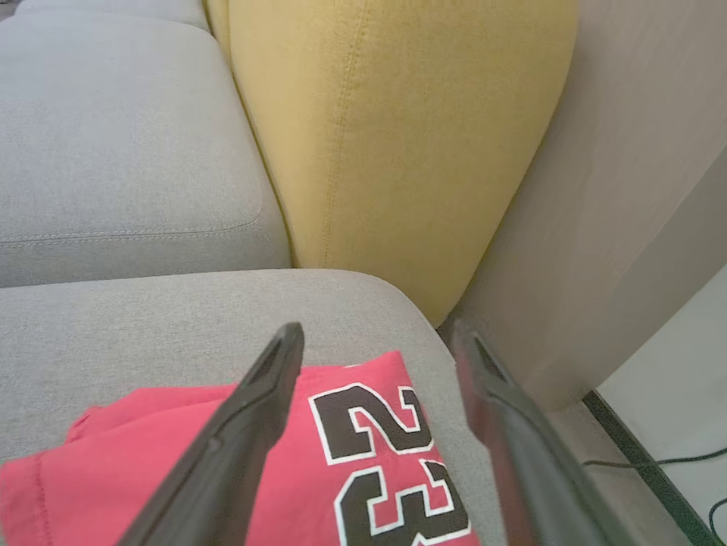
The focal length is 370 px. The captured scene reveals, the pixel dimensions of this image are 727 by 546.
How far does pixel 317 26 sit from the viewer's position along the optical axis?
402mm

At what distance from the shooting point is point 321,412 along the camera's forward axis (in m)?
0.195

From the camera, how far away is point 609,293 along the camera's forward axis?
1.487 ft

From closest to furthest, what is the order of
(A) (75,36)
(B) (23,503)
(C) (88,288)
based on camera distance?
1. (B) (23,503)
2. (C) (88,288)
3. (A) (75,36)

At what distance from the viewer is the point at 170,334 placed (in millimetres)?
288

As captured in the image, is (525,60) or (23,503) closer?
(23,503)

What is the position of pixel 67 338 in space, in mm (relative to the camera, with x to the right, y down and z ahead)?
(-216, 48, 269)

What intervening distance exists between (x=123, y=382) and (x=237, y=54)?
3.074 feet

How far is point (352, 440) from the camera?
185mm

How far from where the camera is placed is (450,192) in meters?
0.491

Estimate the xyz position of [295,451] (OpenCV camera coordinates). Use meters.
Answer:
(-0.033, 0.087, 0.177)

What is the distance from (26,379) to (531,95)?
537mm

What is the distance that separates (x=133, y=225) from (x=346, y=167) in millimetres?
254

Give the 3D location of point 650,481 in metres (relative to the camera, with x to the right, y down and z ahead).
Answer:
(0.494, 0.356, 0.586)

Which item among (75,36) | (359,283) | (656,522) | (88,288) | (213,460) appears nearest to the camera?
(213,460)

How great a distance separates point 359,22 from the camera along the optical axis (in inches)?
14.32

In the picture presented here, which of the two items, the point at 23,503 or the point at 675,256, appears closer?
the point at 23,503

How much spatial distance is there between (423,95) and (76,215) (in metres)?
0.401

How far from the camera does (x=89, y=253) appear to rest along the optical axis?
0.418m

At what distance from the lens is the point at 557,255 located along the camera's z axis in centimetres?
50.8

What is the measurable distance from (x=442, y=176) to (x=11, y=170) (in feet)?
1.666

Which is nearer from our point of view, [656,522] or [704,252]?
[704,252]

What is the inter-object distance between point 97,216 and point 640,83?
2.001 ft
